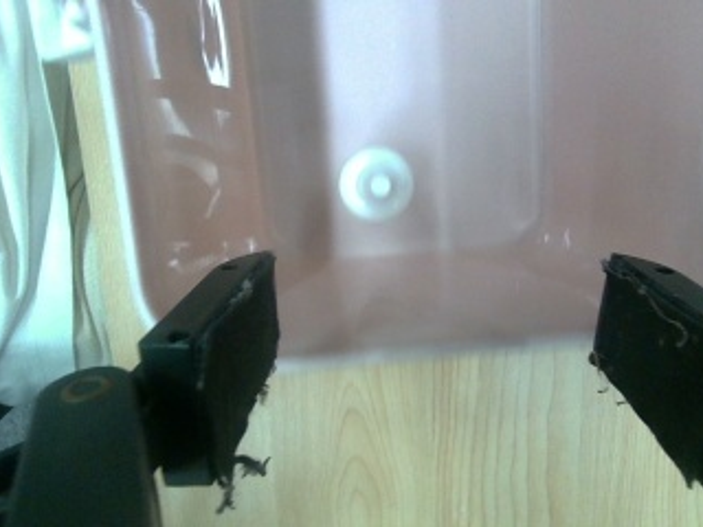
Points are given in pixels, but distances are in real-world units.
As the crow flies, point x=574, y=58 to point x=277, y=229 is 16cm.
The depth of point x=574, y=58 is 21cm.
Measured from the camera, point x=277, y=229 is 24cm away.
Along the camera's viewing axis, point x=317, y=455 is 27cm out.
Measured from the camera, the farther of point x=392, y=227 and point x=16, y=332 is point x=16, y=332.
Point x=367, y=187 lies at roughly 24cm from the camera.
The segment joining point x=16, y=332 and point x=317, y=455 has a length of 19cm.
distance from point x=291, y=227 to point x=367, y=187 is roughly 4cm
